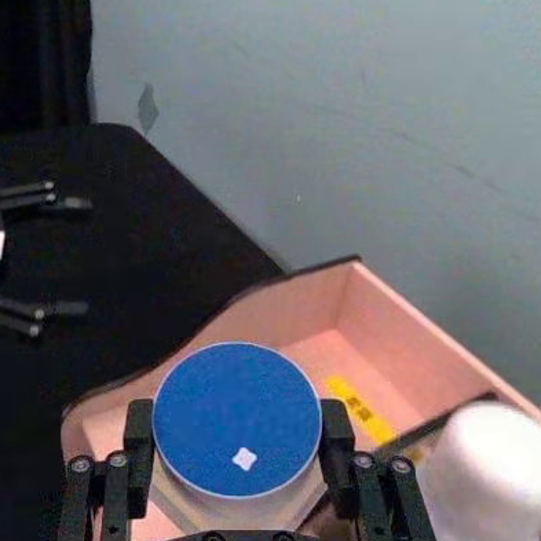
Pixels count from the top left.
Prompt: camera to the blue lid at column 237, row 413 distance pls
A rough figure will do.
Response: Relative to the camera, the blue lid at column 237, row 413 sits at a depth of 0.15 m.

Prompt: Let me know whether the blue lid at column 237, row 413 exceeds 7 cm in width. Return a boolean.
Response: false

